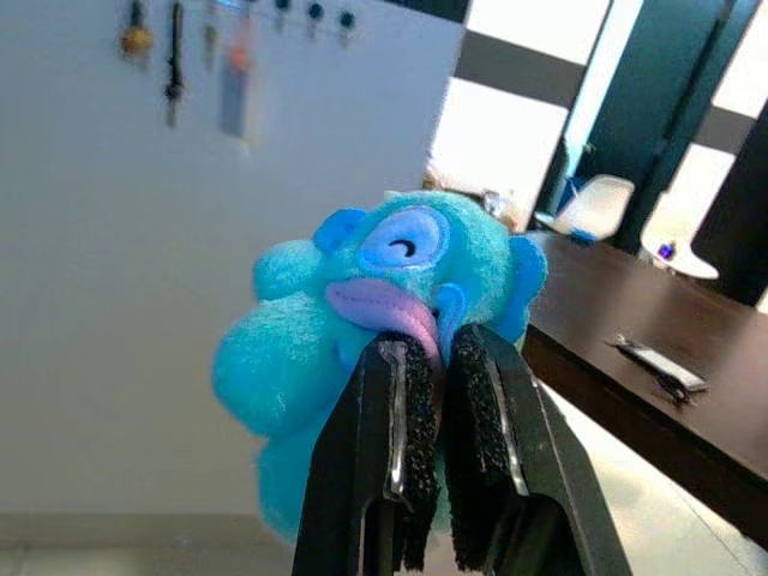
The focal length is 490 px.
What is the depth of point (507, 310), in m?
0.12
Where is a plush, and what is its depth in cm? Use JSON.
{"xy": [384, 301], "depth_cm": 10.4}
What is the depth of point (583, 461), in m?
0.07
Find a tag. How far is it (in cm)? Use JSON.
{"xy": [235, 83], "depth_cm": 60.9}
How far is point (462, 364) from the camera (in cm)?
8.8
